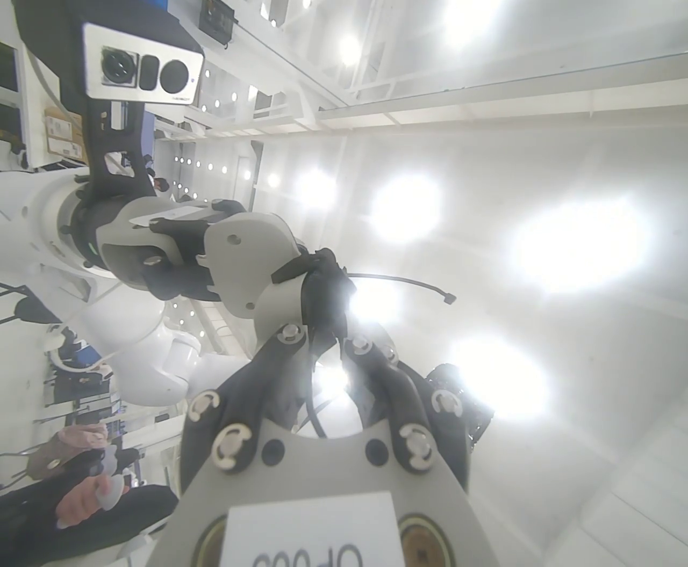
Q1. So how far away from us is pixel (270,376) in this picture? I need it in centimetres. Digits only.
A1. 8

Q2. In this image, which is closer: pixel (273,290) or pixel (529,136)?
A2. pixel (273,290)

Q3. What depth would a depth sensor at the camera report for pixel (497,110)? I need it in centimetres. Digits only.
A3. 387

Q4. Depth to pixel (489,195), please. I need it in centimetres. Digits only.
A4. 420

Q5. What is the distance between the camera and pixel (537,387)? I need it in centimetres. Digits only.
A5. 428

Q6. How far is pixel (497,110) to pixel (273,290)? I need it in centimetres. Digits only.
A6. 540

